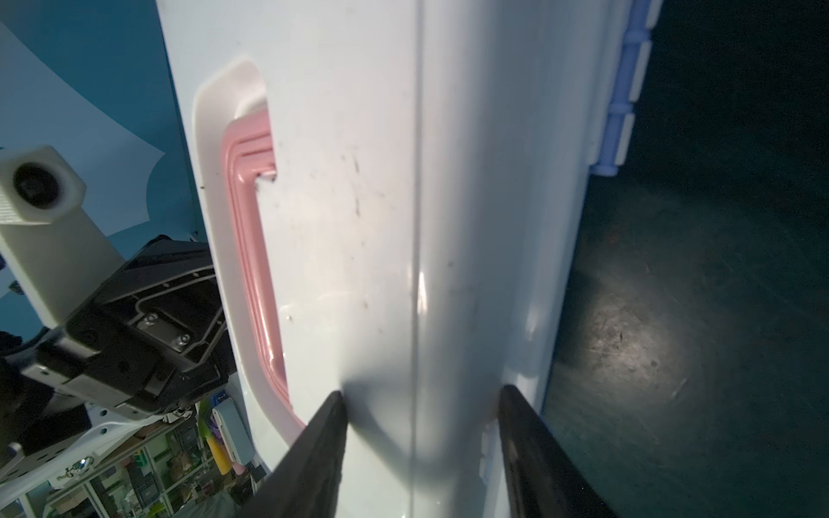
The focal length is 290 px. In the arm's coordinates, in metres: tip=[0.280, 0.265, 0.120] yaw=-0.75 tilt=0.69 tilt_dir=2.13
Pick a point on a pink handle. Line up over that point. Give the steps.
Pink handle: at (248, 160)
Going straight down, the gripper lands at: (412, 410)
Gap right in the picture ≈ -0.051 m
Gap up in the picture ≈ 0.073 m
Picture right, in the arm's axes = (cos(yaw), sin(yaw)) = (cos(-0.75), sin(-0.75)) = (0.732, -0.682)
Picture up, in the arm's axes = (-sin(yaw), cos(yaw)) = (0.682, 0.732)
Move = gap right × picture right + gap up × picture up = -0.051 × (0.732, -0.682) + 0.073 × (0.682, 0.732) = (0.012, 0.088) m
Goal = tip + move = (0.280, 0.265) + (0.012, 0.088) = (0.292, 0.353) m
Distance to move = √(0.012² + 0.088²) = 0.089 m
Lined up before moving (within 0.02 m)? 0.089 ≥ 0.02, so no
